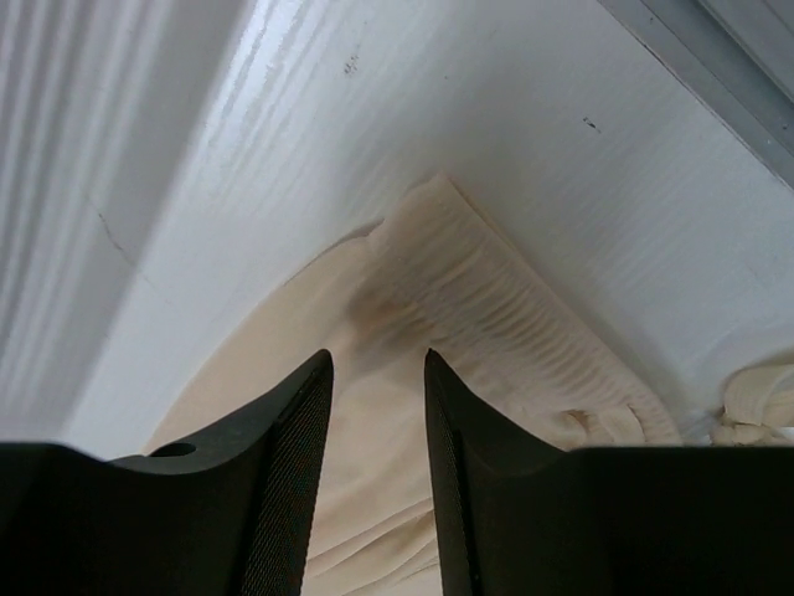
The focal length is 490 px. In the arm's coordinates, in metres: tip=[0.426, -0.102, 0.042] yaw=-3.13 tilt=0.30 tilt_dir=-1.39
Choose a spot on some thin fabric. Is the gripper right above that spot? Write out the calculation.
Thin fabric: pixel (434, 279)
Where the gripper would land: (383, 310)
Offset right in the picture ≈ 0.017 m
Offset up in the picture ≈ 0.014 m
Picture right, in the arm's axes = (cos(yaw), sin(yaw)) = (cos(-3.13), sin(-3.13)) = (-1.000, -0.012)
Picture up, in the arm's axes = (-sin(yaw), cos(yaw)) = (0.012, -1.000)
Move = offset right × picture right + offset up × picture up = 0.017 × (-1.000, -0.012) + 0.014 × (0.012, -1.000) = (-0.017, -0.014) m
Goal = tip + move = (0.426, -0.102) + (-0.017, -0.014) = (0.409, -0.116) m
Length of the move = √((-0.017)² + (-0.014)²) = 0.022 m
Lined up (within 0.02 m)? 0.022 ≥ 0.02, so no
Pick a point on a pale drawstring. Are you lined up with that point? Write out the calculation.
Pale drawstring: pixel (759, 396)
Where the gripper would land: (383, 310)
Offset right in the picture ≈ 0.152 m
Offset up in the picture ≈ -0.040 m
Picture right, in the arm's axes = (cos(yaw), sin(yaw)) = (cos(-3.13), sin(-3.13)) = (-1.000, -0.012)
Picture up, in the arm's axes = (-sin(yaw), cos(yaw)) = (0.012, -1.000)
Move = offset right × picture right + offset up × picture up = 0.152 × (-1.000, -0.012) + (-0.040) × (0.012, -1.000) = (-0.152, 0.038) m
Goal = tip + move = (0.426, -0.102) + (-0.152, 0.038) = (0.274, -0.064) m
Length of the move = √((-0.152)² + 0.038²) = 0.157 m
Lined up (within 0.02 m)? 0.157 ≥ 0.02, so no
